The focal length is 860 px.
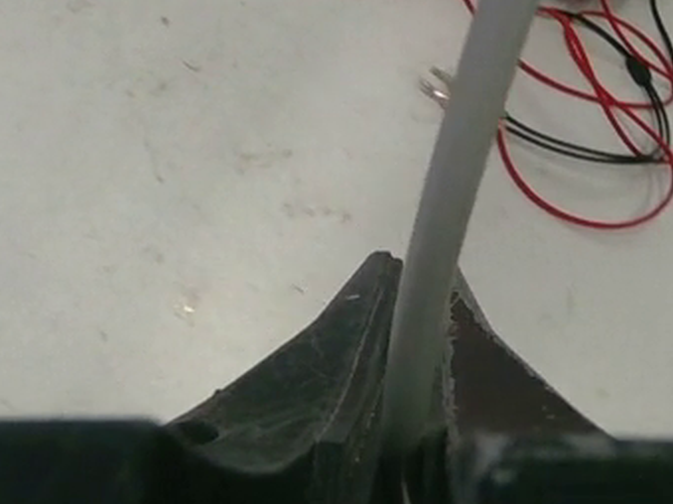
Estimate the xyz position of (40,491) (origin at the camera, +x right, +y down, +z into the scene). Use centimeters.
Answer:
(-1.1, 0.9, 3.5)

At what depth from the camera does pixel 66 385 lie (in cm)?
28.6

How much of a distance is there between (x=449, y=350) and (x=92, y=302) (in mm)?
228

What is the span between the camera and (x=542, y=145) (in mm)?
415

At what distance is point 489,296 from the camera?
36.0 cm

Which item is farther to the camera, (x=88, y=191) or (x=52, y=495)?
(x=88, y=191)

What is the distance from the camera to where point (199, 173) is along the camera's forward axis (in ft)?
1.15

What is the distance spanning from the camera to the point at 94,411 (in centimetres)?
28.5

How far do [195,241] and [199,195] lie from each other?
0.071ft

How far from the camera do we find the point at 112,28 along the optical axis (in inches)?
14.98

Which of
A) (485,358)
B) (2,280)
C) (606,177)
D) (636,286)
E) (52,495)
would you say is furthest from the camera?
(606,177)

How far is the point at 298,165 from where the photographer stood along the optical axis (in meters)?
0.37

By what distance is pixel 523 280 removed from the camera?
14.60 inches

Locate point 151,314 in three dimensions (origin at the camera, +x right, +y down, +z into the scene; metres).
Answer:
(-0.062, 0.021, 0.309)

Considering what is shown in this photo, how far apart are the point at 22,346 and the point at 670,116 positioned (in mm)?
365

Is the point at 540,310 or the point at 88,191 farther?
the point at 540,310

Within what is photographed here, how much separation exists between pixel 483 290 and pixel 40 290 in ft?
0.56

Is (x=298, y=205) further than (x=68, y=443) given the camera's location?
Yes

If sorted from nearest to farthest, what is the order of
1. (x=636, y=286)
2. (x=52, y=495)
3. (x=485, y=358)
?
(x=52, y=495) < (x=485, y=358) < (x=636, y=286)

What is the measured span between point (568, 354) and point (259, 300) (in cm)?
13.1

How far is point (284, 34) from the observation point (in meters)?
0.41

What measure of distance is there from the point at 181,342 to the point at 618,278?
7.96 inches

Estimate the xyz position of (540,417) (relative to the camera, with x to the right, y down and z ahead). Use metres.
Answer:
(0.019, 0.015, 0.079)
